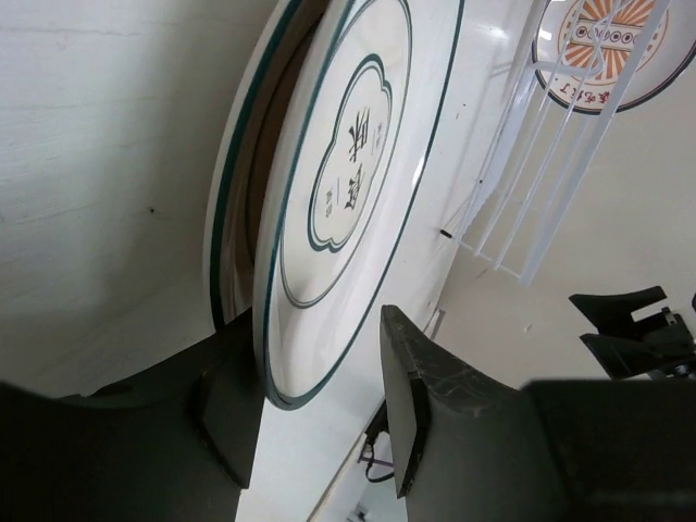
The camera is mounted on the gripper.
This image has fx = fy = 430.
For this image, determine the depth of pixel column 317, row 231. Answer in m. Digits only.
Answer: 0.150
Any idea how far pixel column 287, row 288 is from pixel column 317, row 231 in m? Digits only.
Answer: 0.025
How far back is pixel column 238, row 271 relative to pixel column 63, row 102, as seen by the camera in m? Digits only.
Answer: 0.041
